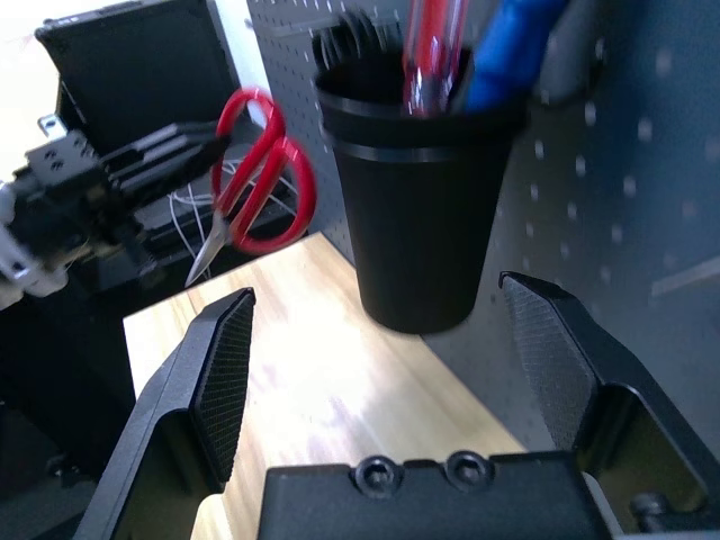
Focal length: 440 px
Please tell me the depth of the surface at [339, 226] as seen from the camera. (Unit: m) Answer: Approximately 0.571 meters.
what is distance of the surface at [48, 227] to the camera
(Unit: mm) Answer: Approximately 234 millimeters.
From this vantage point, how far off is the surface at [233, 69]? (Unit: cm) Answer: Approximately 124.4 centimeters.
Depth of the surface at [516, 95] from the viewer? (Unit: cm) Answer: Approximately 17.4 centimeters.
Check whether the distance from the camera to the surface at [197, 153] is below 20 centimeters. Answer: No.
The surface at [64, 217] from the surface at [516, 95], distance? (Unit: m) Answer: Approximately 0.231 meters.
